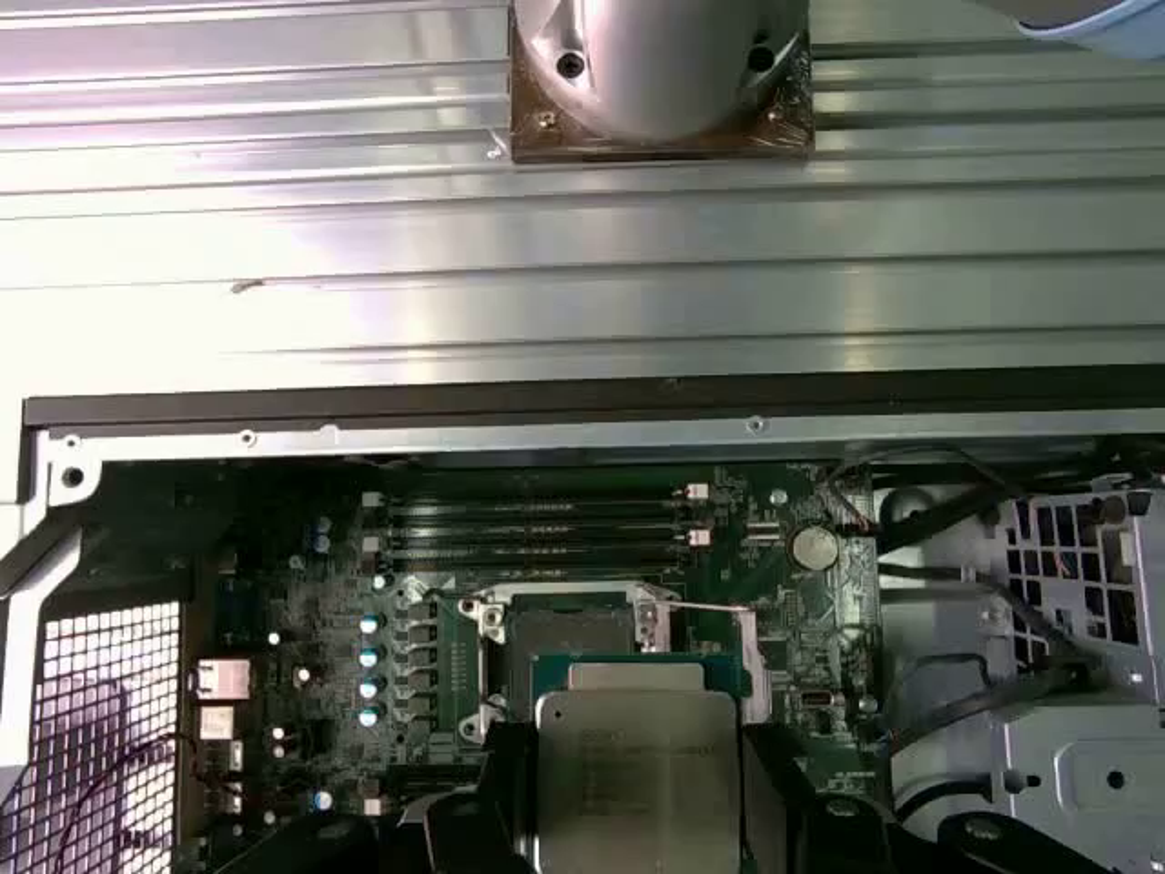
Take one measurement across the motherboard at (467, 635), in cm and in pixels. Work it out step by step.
True span ≈ 30.1 cm
Endpoints: (216, 650), (877, 611)
Span in the image = sqrt((877 - 216)^2 + (650 - 611)^2) = 662 px
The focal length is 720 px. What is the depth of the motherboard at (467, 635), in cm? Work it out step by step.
Distance = focal length * true span / span in the image = 720 * 30.1 / 662 = 32.7 cm
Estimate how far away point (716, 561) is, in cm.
33.4
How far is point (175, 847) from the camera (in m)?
0.293
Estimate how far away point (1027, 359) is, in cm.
36.3
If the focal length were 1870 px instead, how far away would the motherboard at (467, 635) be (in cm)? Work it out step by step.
Distance = focal length * true span / span in the image = 1870 * 30.1 / 662 = 85.0 cm
